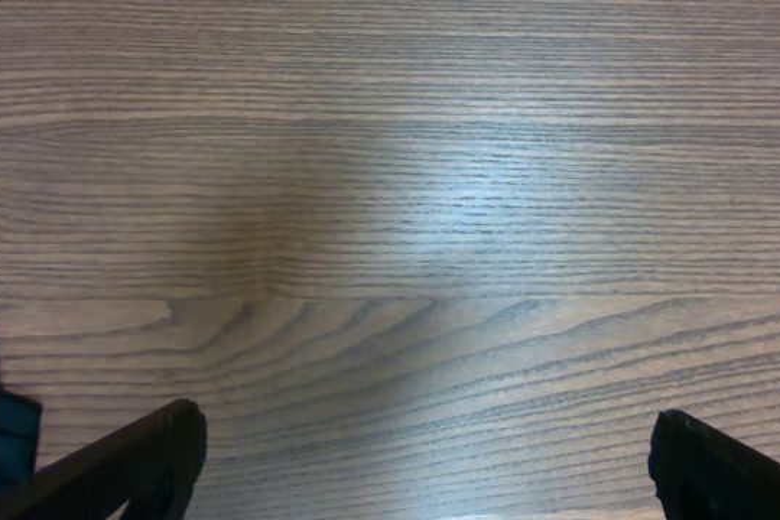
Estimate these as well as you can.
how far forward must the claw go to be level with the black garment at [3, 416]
9.4 centimetres
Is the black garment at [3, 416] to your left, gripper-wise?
Yes
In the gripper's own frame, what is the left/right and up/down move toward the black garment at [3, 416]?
20.2 centimetres to the left; 9.1 centimetres down
